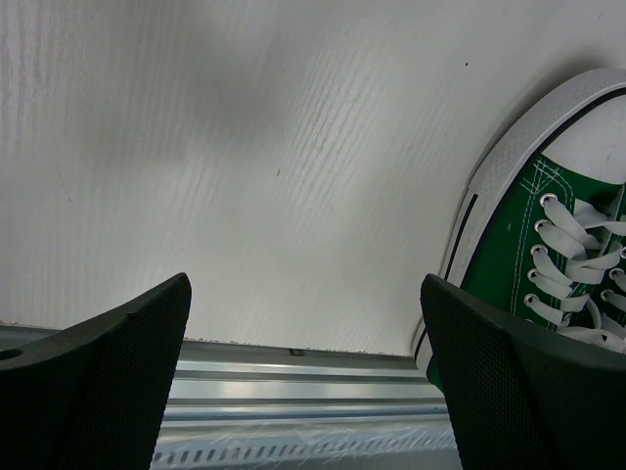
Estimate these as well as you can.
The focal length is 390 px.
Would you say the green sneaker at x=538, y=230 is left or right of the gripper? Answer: right
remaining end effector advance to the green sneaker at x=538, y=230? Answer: 0.068 m
